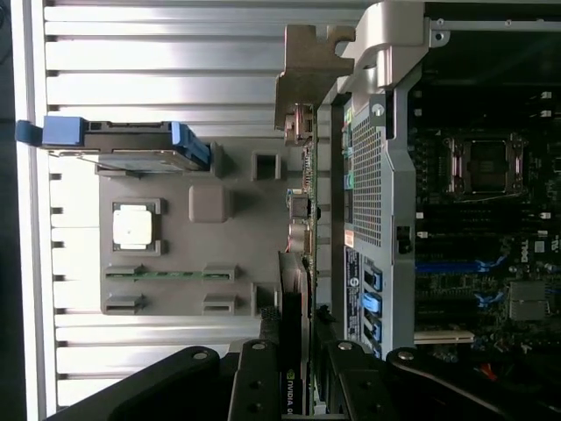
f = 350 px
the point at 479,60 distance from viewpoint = 31.6 cm
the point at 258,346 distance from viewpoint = 10.8 cm
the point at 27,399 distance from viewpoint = 41.3 cm
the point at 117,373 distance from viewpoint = 41.3 cm
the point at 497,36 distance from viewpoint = 25.5 cm
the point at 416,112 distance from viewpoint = 37.5 cm
